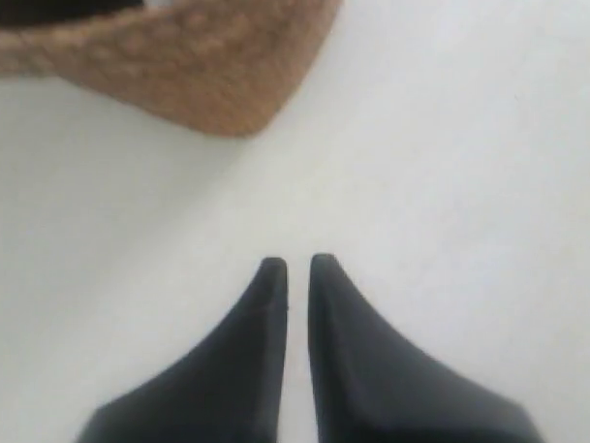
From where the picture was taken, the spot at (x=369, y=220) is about 36 cm away.
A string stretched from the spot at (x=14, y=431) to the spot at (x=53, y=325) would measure 8 cm.
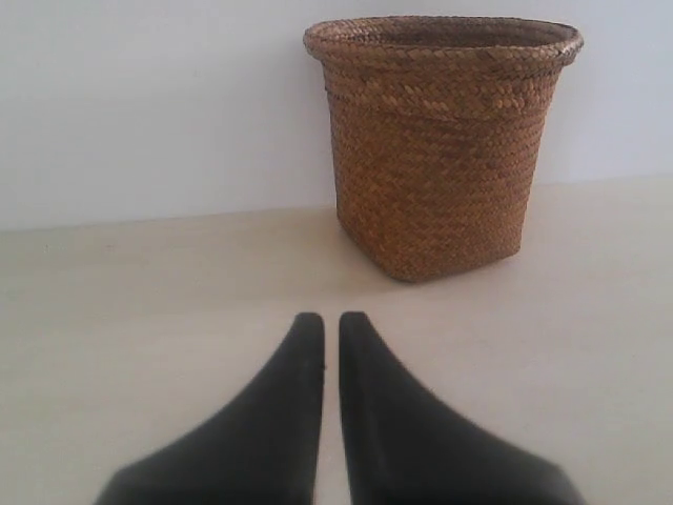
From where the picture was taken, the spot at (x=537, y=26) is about 53 cm away.
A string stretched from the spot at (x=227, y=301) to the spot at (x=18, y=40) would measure 32 cm.
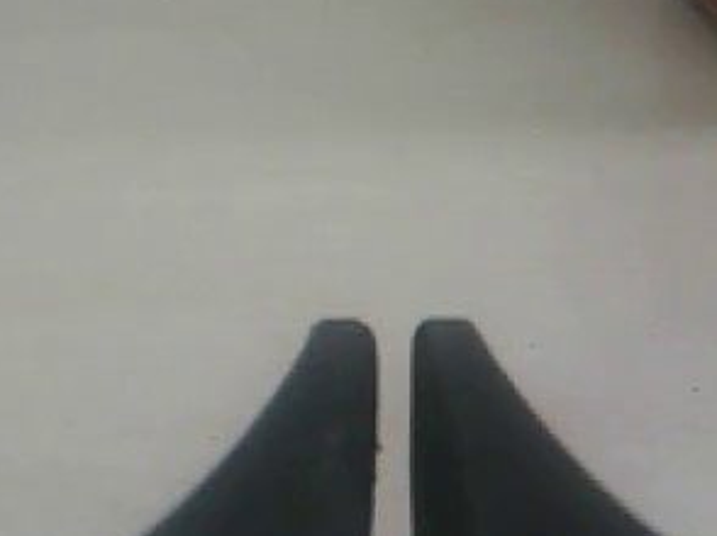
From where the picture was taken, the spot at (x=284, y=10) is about 59 cm away.
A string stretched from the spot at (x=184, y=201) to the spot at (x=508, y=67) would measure 17 cm.
